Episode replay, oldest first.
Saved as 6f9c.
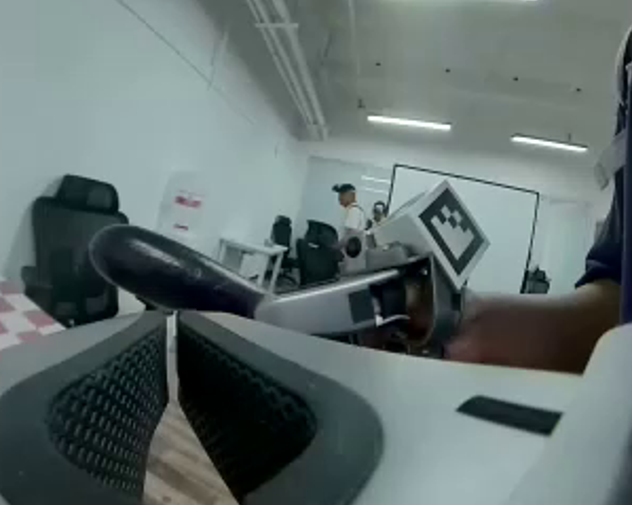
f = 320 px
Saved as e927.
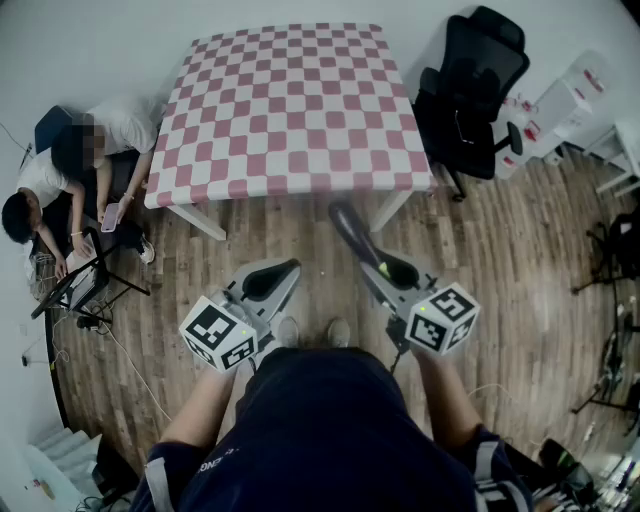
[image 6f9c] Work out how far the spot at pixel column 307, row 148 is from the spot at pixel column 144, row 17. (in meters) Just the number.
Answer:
4.25
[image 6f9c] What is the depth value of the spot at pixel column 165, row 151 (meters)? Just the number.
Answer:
1.96
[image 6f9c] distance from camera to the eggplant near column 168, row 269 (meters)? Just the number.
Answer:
0.18
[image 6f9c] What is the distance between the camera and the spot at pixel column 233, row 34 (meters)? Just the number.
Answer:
2.39
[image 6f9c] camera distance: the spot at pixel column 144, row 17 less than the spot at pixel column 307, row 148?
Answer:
yes
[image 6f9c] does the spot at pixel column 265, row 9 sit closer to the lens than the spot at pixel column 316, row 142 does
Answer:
yes
